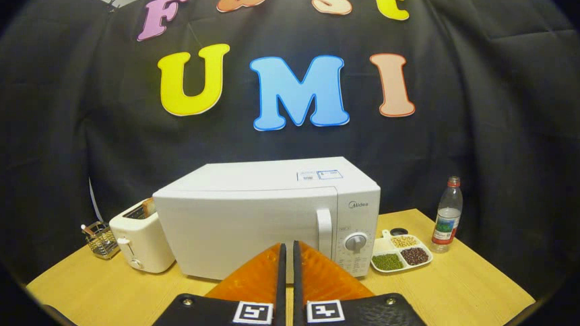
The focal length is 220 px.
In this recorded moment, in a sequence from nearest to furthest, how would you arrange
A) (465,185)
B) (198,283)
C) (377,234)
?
(198,283) → (377,234) → (465,185)

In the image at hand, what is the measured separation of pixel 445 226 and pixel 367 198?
10.19 inches

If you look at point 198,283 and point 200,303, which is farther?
point 198,283

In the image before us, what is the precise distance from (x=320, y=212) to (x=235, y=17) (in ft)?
2.947

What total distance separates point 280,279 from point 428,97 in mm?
917

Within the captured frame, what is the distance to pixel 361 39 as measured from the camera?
70.8 centimetres

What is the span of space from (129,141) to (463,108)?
53.49 inches

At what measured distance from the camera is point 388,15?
688 mm

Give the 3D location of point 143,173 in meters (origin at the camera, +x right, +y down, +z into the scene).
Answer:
(-0.604, 0.054, 0.770)

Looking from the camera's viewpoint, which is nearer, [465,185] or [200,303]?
[200,303]

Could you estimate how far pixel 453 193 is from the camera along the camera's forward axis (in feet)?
1.254

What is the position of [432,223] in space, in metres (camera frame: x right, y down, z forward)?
(0.425, 0.210, 0.537)

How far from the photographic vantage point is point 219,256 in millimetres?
363

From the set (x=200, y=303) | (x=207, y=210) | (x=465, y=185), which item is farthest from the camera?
(x=465, y=185)

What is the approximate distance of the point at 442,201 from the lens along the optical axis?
40.5cm

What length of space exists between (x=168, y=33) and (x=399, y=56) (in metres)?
0.991

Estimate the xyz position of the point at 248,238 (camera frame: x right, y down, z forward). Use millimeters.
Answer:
(-70, 146, 345)

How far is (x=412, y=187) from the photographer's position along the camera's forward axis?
0.768m

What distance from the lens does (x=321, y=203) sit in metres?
0.325

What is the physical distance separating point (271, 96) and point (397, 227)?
63.4cm

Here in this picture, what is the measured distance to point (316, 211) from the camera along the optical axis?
12.91 inches

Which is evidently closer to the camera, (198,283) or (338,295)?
(338,295)

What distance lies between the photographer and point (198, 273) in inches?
15.30
